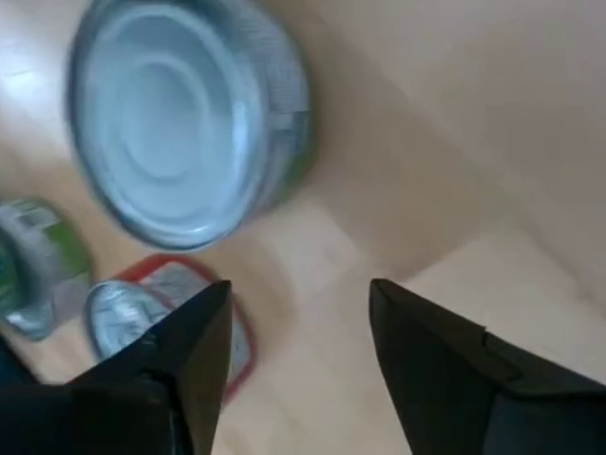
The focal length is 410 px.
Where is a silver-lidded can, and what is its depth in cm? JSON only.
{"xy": [126, 309], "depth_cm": 18.8}
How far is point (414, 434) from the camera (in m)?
0.08
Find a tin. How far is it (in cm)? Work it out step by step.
Position in the image: (48, 247)
Edge pixels: (25, 198), (57, 325)
Span in the image = √((57 - 25)² + (325 - 198)²) = 131 px
Physical span ≈ 7.7 cm
Distance = focal length × physical span / span in the image = 410 × 7.7 / 131 = 24.1 cm
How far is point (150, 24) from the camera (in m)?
0.12
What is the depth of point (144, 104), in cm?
12.8
